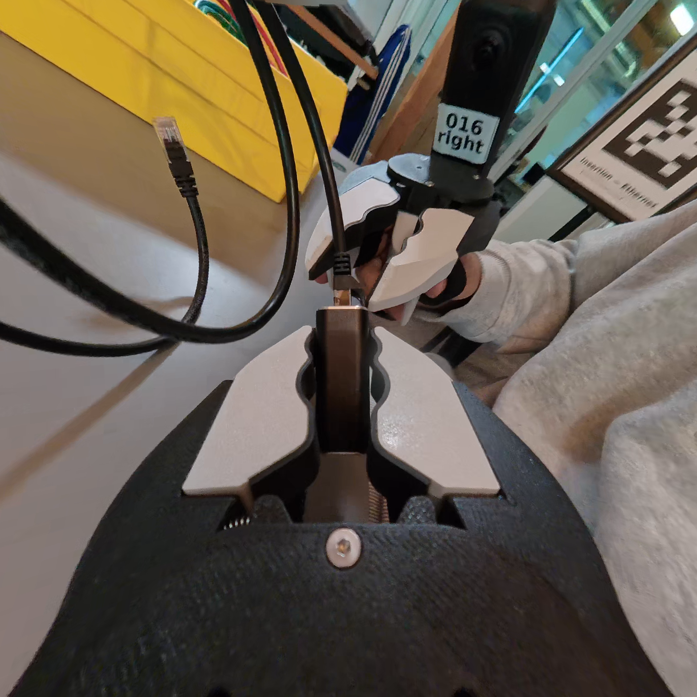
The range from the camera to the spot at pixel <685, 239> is 22.8cm.
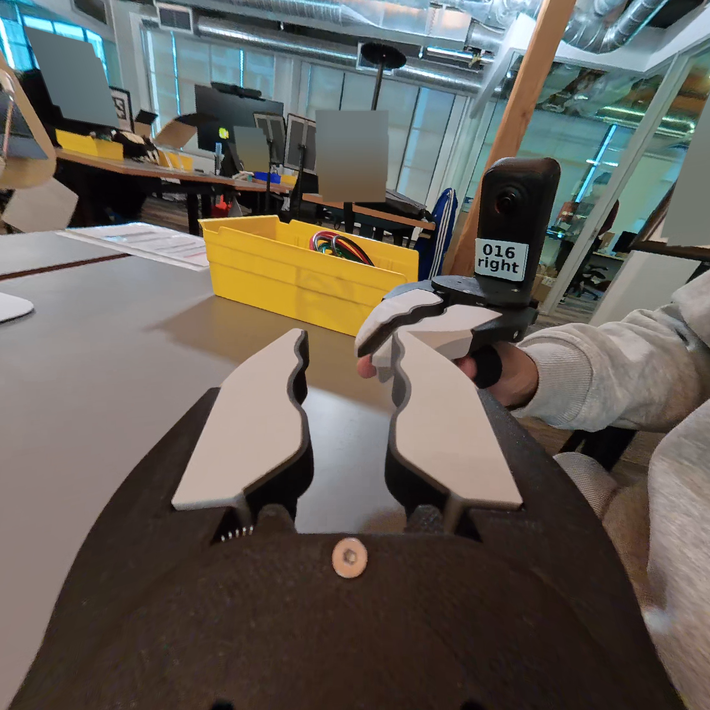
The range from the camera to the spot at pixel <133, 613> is 4.4cm.
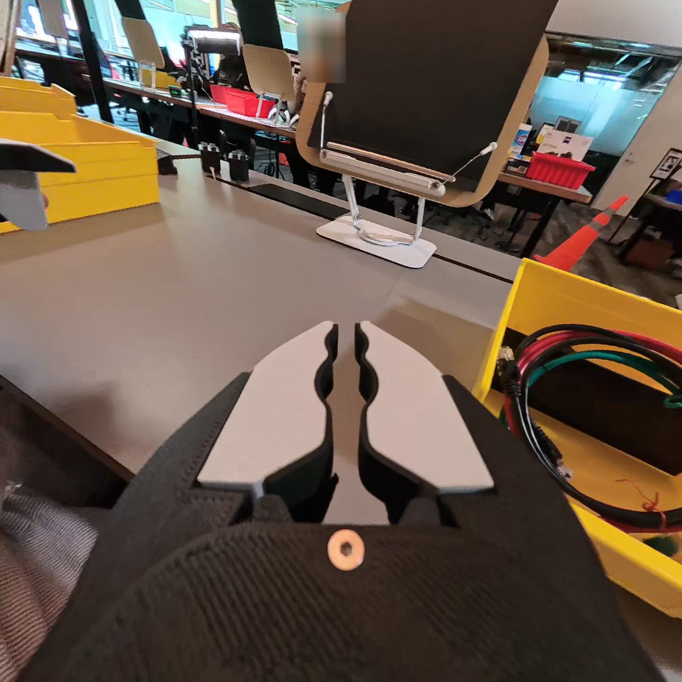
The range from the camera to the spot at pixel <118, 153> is 48.6cm.
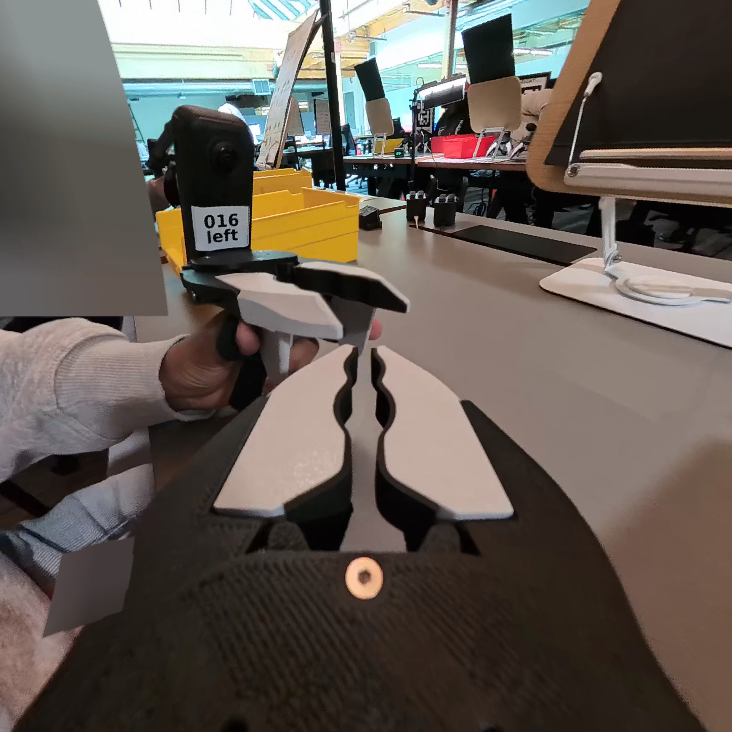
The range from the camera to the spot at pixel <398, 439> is 8.2cm.
